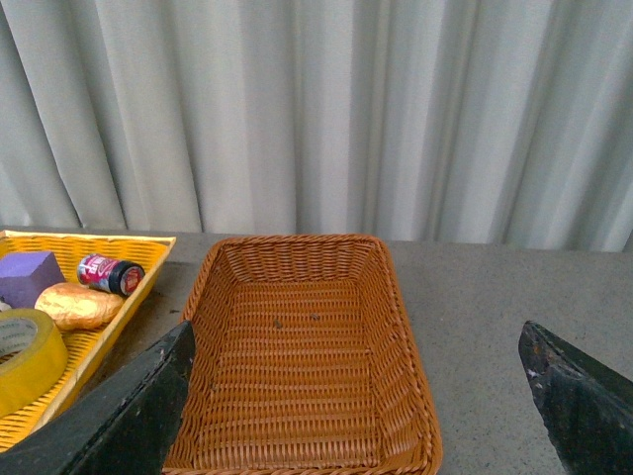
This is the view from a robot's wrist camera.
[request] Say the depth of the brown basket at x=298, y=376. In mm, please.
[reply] 413 millimeters from the camera.
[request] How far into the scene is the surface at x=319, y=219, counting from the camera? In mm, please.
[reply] The camera is 697 millimeters from the surface at x=319, y=219.
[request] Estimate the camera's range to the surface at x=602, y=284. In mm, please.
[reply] That's 576 millimeters.
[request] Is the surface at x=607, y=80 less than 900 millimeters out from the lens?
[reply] yes
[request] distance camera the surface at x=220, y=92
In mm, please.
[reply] That's 585 millimeters.
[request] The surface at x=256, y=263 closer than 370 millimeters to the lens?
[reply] no
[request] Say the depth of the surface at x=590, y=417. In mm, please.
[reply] Maybe 77 millimeters.
